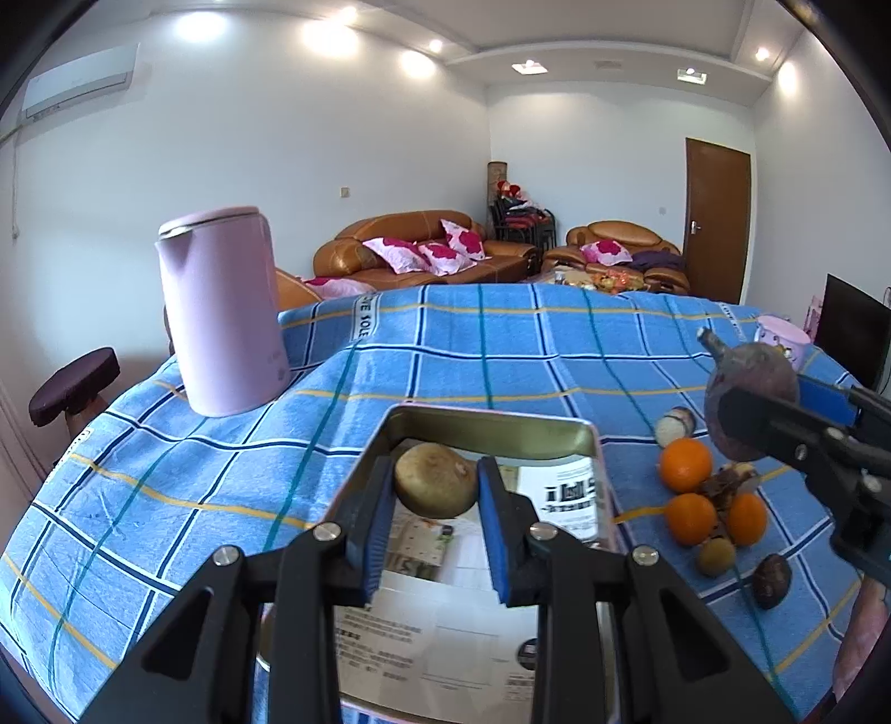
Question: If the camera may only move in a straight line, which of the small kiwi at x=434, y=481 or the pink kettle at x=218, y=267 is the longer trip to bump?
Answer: the pink kettle

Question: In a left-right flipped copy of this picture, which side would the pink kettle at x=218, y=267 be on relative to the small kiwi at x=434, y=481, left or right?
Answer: right

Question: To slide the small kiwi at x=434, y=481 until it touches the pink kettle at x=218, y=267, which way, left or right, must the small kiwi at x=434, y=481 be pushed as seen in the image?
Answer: left

